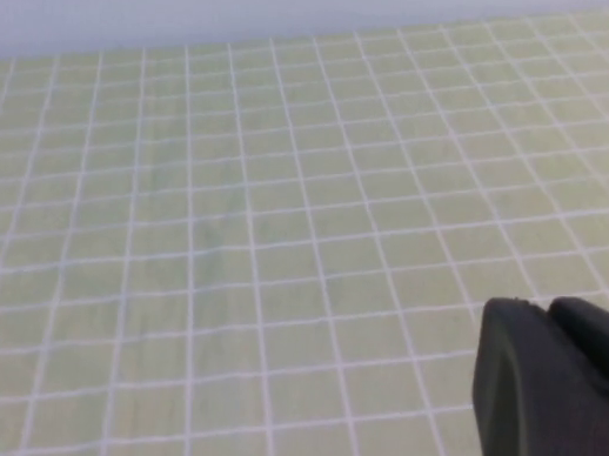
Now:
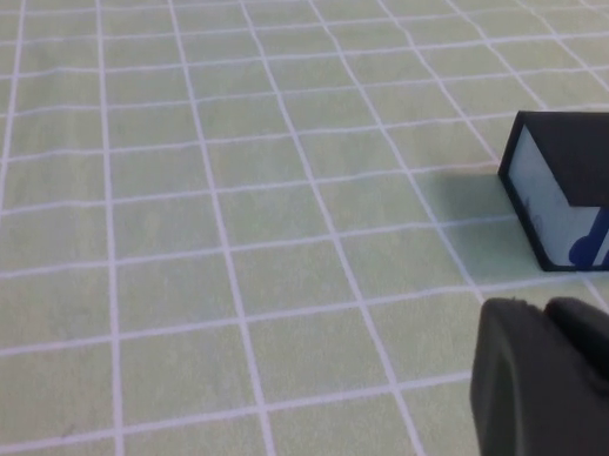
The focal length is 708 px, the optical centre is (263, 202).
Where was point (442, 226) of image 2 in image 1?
hidden
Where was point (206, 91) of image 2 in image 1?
[331, 267]
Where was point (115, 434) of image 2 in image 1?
out of view
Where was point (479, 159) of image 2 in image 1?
hidden
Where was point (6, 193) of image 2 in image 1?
[193, 364]
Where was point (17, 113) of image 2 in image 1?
[194, 289]
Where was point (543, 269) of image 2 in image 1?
hidden
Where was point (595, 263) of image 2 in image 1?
out of view
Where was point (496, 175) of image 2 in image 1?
hidden
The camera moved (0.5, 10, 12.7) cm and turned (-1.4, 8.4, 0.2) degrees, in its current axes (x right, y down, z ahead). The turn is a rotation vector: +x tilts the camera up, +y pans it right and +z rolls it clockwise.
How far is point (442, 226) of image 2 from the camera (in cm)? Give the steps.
Match in image 1: hidden, so can't triangulate
Depth by eye ≈ 32.2 cm
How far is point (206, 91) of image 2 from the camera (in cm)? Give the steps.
Match in image 1: (331, 267)
Lens distortion: small
With the camera's turn undone = (331, 267) rotated by (1.4, -8.4, -0.2) degrees = (227, 249)
Shift in y = 249 - 91 = 158 px
Pixels from centre = 249 - 202 = 47 px
Depth = (focal length × move down - pixels from centre × move ahead) / shift = (708 × 10 - 47 × 12.7) / 158 = (7080 - 596.9) / 158 = 6483.1 / 158 = 41.0 cm
